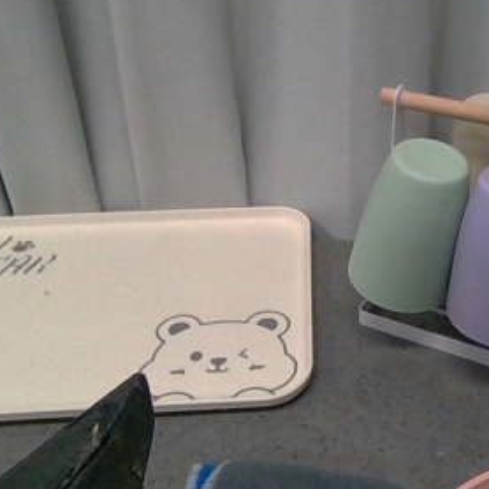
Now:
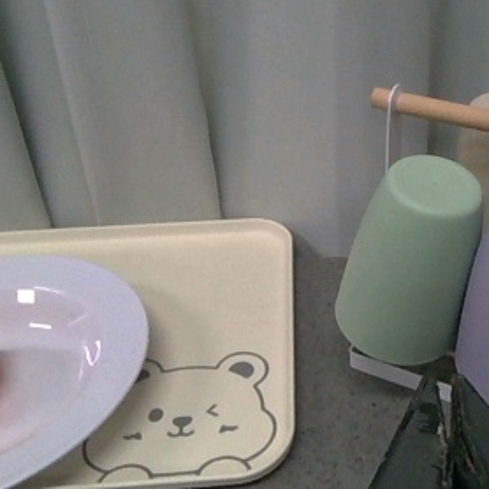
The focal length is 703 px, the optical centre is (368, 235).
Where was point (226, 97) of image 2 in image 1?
[256, 98]
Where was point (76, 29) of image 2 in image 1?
[135, 37]
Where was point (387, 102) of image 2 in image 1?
[393, 99]
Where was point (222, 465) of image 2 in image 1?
[252, 393]
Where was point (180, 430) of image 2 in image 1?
[216, 367]
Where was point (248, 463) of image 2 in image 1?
[274, 392]
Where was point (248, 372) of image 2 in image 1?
[273, 325]
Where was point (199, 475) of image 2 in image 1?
[233, 399]
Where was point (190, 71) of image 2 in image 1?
[227, 74]
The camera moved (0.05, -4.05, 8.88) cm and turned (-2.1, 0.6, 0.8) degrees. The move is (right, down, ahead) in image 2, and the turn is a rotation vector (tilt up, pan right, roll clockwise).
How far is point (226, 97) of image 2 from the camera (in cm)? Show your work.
In image 1: (256, 98)
Lens distortion: small
Corrected for the turn = (256, 98) rotated by (2.1, -0.6, -0.8) degrees = (245, 72)
Disparity in y = 72 - 97 = -25 px
Pixels from centre = 72 - 235 = -163 px
Depth = (focal length × move down - pixels from centre × move ahead) / disparity = (703 × (-4.05) - (-163) × 8.88) / (-25) = (-2847.15 - (-1447.44)) / (-25) = -1399.71 / (-25) = 56.0 cm
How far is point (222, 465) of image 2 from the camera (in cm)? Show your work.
In image 1: (252, 393)
Lens distortion: small
Corrected for the turn = (252, 393) rotated by (2.1, -0.6, -0.8) degrees = (247, 368)
Disparity in y = 368 - 465 = -97 px
Pixels from centre = 368 - 235 = 133 px
Depth = (focal length × move down - pixels from centre × move ahead) / disparity = (703 × (-4.05) - 133 × 8.88) / (-97) = (-2847.15 - 1181.04) / (-97) = -4028.19 / (-97) = 41.5 cm
